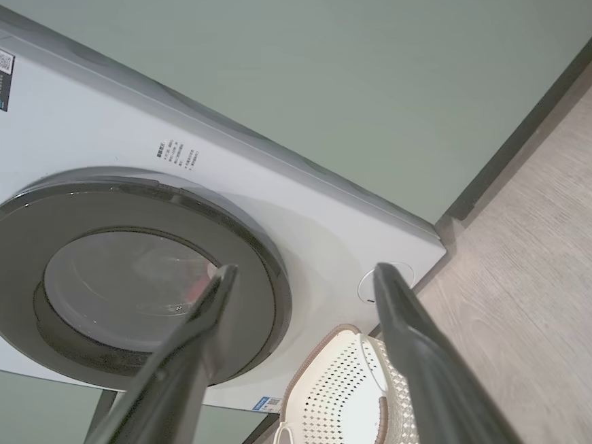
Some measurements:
Input: Tell me if the spot at pixel [477, 353] is beyond 90 centimetres from the camera. Answer yes or no.
Output: No.
Input: Which one is less deep in the scene, the spot at pixel [111, 46] or the spot at pixel [131, 219]?
Output: The spot at pixel [111, 46].
Input: Work out how far the spot at pixel [78, 128] is from the camera's viewpoint. Roughly is fine. Write numbers in words.
Output: Forty-three centimetres.
